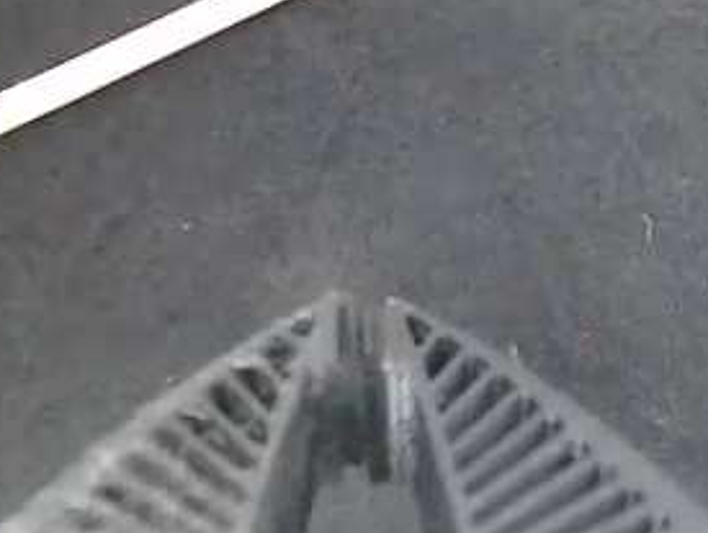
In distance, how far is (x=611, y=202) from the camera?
0.602ft

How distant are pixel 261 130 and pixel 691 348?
0.075 metres

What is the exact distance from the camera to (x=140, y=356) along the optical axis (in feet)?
0.573

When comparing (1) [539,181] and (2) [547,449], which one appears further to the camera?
(1) [539,181]

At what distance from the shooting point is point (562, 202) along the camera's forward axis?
18.3 centimetres

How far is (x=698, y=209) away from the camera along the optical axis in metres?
0.184

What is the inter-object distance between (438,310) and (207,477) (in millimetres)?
77

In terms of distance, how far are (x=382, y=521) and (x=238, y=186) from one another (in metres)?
0.054

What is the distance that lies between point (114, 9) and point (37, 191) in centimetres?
3.3

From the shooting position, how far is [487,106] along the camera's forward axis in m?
0.188

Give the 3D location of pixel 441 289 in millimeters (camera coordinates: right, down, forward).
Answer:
(13, 4, 179)

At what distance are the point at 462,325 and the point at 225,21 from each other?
6.3cm

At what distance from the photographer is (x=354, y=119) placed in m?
0.186

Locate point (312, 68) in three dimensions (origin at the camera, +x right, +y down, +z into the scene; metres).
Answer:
(-0.007, -0.032, 0.189)

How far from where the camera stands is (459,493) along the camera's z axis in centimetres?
10.5

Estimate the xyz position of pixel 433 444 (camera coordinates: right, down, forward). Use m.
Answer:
(0.008, 0.016, 0.111)

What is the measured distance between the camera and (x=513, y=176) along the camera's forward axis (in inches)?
7.26

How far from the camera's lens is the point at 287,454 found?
11.3 cm

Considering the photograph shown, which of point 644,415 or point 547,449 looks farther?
point 644,415

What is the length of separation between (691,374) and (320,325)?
7.0cm
